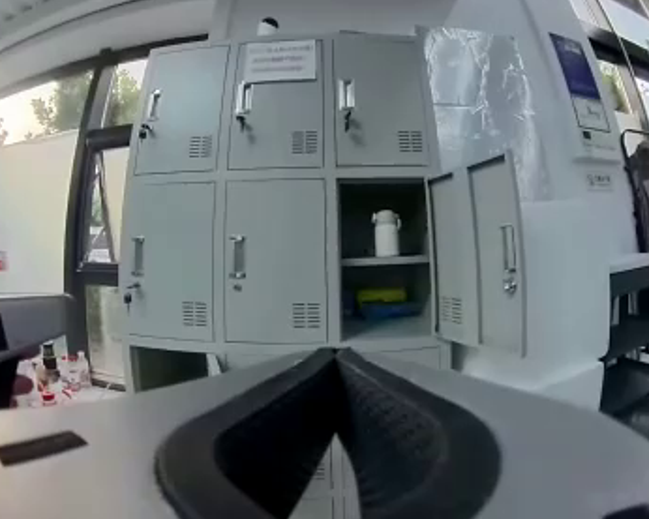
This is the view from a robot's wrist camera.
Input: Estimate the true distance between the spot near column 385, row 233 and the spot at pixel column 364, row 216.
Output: 11.5 cm.
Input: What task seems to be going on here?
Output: Probably storing or retrieving something in a cabinet
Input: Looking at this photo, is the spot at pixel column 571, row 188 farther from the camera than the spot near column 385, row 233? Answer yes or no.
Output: Yes.
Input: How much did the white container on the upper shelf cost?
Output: I can't tell its price from the photo.
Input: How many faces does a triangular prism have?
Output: A triangular prism has five faces.
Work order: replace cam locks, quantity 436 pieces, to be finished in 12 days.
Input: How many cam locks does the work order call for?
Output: 436 pieces
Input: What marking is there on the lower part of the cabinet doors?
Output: They have small groups of horizontal vent slots.
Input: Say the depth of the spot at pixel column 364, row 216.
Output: 86.8 cm.
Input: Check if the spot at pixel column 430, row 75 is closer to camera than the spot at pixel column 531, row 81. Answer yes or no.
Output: Yes.
